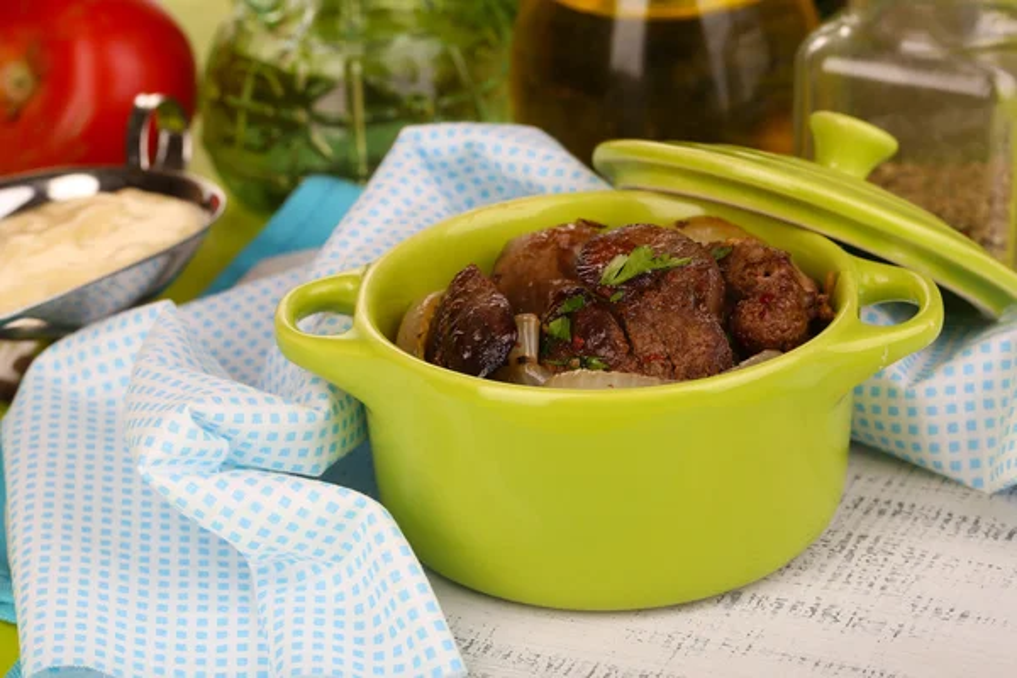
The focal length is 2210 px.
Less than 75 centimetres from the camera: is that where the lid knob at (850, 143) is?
Yes.
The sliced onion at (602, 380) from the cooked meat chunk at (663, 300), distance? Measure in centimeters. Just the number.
3
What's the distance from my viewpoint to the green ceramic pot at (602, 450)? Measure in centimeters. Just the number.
45
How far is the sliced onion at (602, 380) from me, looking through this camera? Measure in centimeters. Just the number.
47
